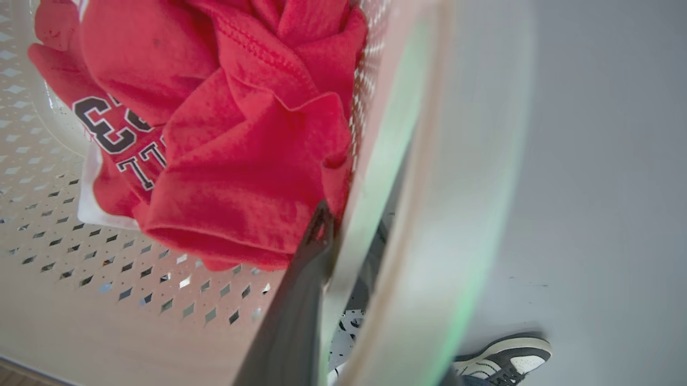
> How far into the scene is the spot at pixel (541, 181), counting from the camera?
388mm.
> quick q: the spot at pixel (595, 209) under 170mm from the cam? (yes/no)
No.
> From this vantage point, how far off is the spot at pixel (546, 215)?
413mm.
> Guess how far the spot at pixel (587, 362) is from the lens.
573mm.
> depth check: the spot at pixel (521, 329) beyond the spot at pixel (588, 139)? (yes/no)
Yes.
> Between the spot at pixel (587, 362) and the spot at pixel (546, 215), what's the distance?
458mm.
